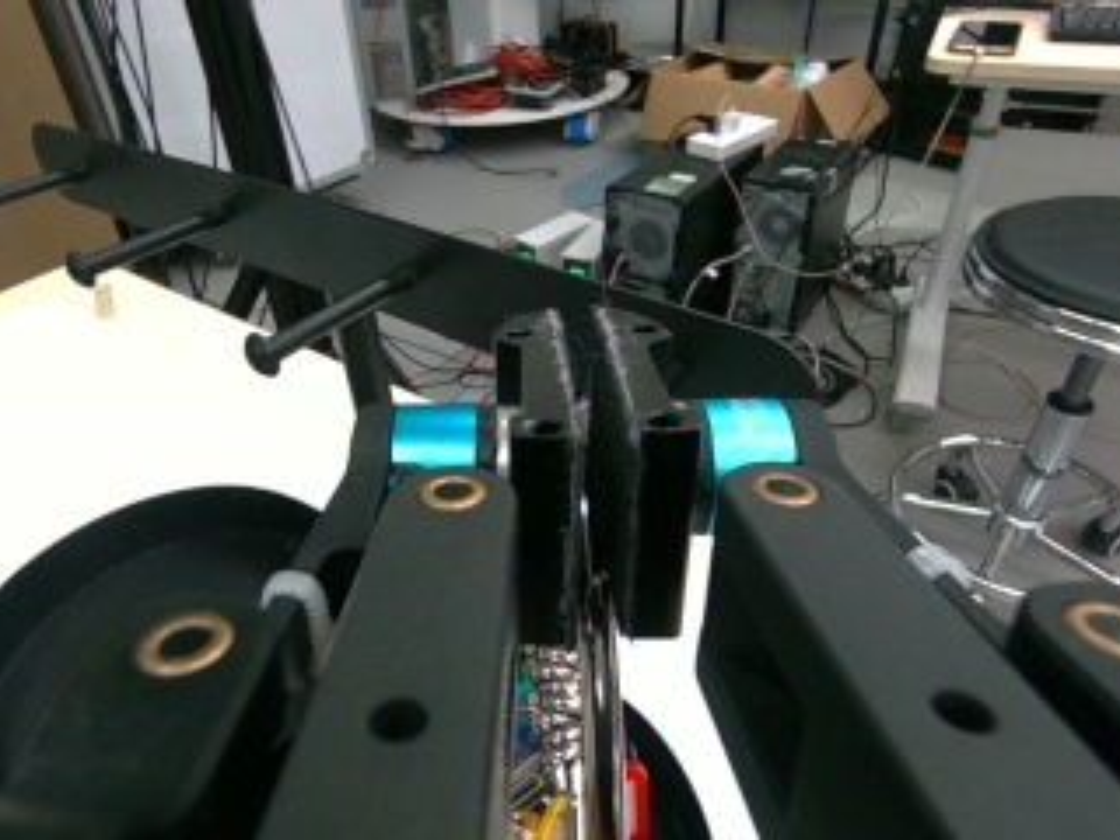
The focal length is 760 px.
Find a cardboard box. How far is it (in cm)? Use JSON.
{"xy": [838, 110], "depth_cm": 218.8}
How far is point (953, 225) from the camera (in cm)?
142.7
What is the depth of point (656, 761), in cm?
24.1
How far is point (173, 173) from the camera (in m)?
0.21
